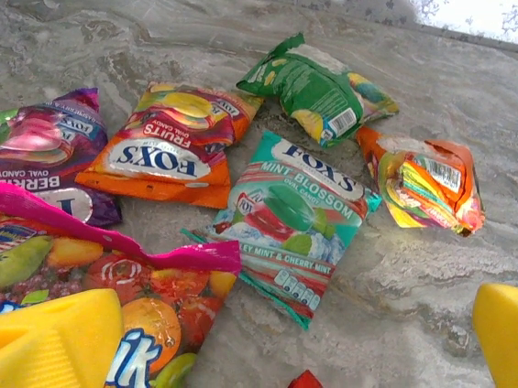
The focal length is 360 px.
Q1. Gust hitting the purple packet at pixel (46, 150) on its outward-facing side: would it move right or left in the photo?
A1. right

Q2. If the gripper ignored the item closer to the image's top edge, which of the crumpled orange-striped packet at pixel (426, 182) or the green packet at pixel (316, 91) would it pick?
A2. the crumpled orange-striped packet

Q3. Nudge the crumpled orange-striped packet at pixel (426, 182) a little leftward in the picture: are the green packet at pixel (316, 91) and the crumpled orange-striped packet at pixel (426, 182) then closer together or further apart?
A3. closer together

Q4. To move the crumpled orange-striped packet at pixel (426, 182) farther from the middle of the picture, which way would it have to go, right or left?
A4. right

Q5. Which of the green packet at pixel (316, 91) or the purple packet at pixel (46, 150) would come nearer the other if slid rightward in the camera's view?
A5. the purple packet

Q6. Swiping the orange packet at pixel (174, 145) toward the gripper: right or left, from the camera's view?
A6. right

